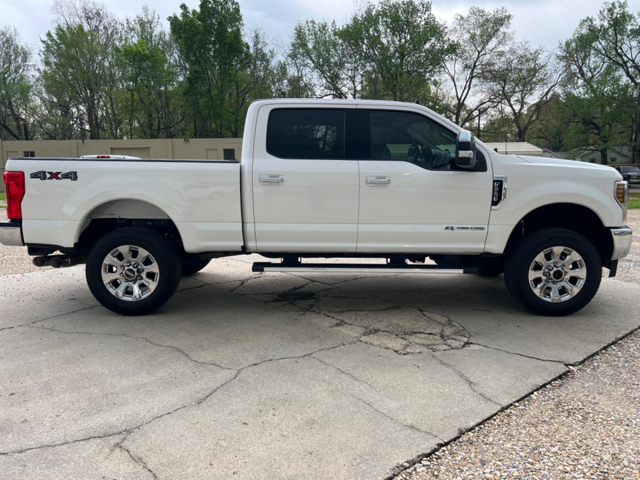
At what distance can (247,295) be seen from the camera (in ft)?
19.4

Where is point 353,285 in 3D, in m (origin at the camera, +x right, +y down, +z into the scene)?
(0.46, 0.61, 6.39)

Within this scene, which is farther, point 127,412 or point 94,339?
point 94,339

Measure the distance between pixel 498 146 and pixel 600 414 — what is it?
6.86 meters

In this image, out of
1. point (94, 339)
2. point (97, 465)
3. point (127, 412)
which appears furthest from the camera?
point (94, 339)

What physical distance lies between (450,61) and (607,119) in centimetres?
1346

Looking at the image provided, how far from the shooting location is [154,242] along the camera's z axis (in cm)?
481

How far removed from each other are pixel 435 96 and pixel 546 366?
36.8m

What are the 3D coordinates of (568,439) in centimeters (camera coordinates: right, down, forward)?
(144, 116, 273)

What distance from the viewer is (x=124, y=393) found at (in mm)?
3301

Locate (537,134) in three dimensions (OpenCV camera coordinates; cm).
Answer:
(2164, -1045, 4684)

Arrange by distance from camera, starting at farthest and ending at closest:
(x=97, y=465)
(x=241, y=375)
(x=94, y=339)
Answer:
(x=94, y=339) > (x=241, y=375) > (x=97, y=465)

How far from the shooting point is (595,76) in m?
39.6

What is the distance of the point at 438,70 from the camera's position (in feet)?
119

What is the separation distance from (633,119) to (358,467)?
4432 cm

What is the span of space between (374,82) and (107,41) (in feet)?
79.7

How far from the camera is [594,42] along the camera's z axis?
39.7m

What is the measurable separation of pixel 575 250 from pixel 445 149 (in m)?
1.68

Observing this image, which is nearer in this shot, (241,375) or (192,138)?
(241,375)

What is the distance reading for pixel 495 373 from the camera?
361cm

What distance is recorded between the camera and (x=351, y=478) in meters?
2.39

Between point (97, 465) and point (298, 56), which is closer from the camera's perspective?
point (97, 465)

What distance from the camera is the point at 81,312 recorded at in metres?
5.18
